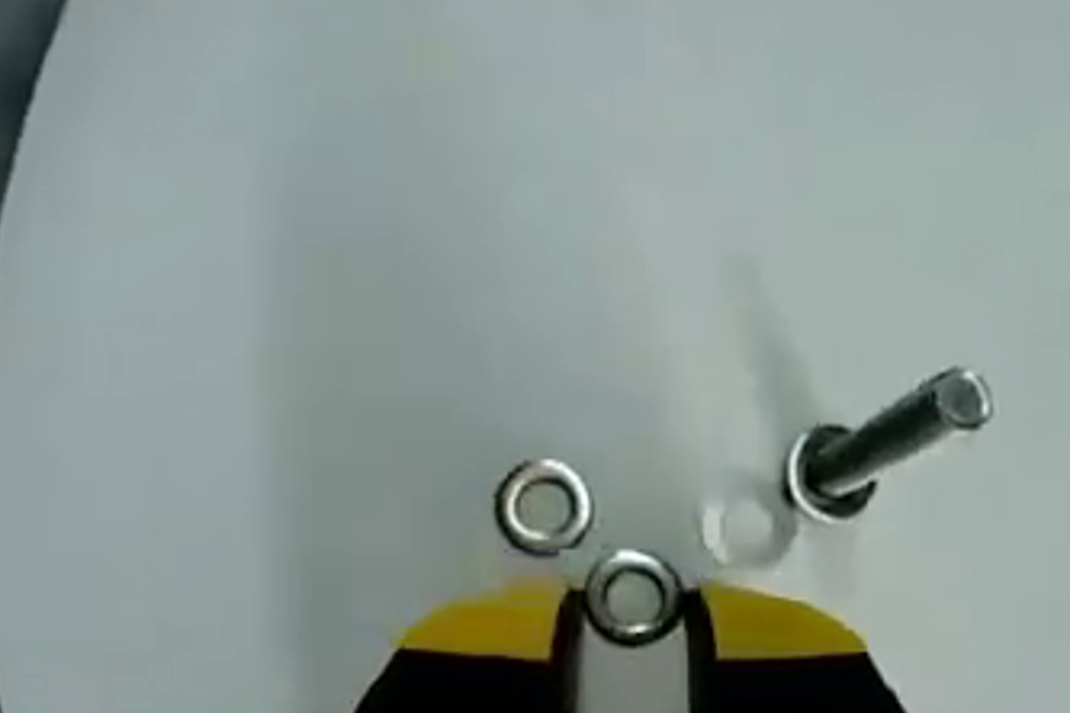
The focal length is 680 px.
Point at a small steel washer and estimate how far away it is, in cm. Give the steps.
Position in the image: (541, 470)
Edge pixels: (496, 507), (592, 507)
Size in the image = 592 - 496 = 96 px
True size ≈ 1.9 cm
Distance = focal length × true size / size in the image = 680 × 1.9 / 96 = 13.5 cm
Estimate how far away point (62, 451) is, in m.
0.13
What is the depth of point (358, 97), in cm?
17.0
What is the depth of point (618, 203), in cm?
15.7
